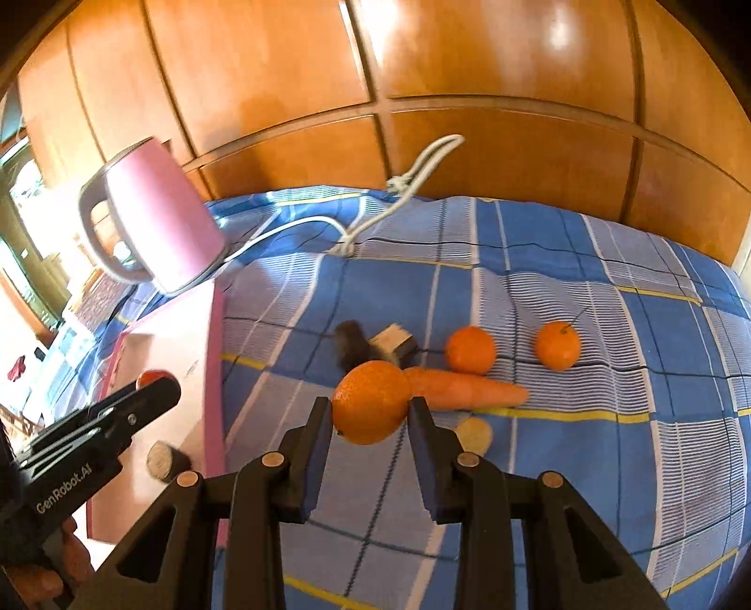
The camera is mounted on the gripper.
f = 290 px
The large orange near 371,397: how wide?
Approx. 3.0 cm
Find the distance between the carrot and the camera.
Approx. 18.3 cm
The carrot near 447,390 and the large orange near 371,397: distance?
Approx. 8.8 cm
